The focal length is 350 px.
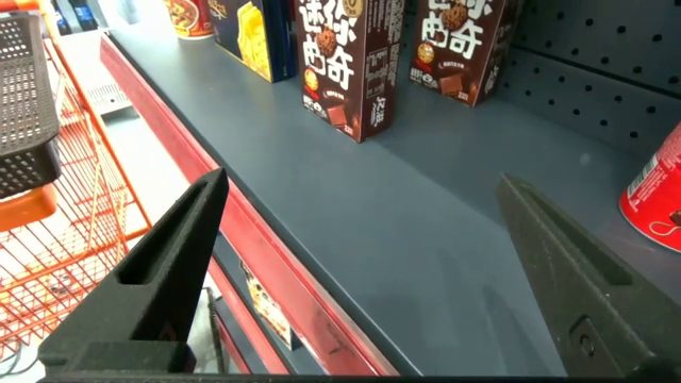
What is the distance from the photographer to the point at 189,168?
13.52 inches

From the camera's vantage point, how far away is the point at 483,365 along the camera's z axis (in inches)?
7.80

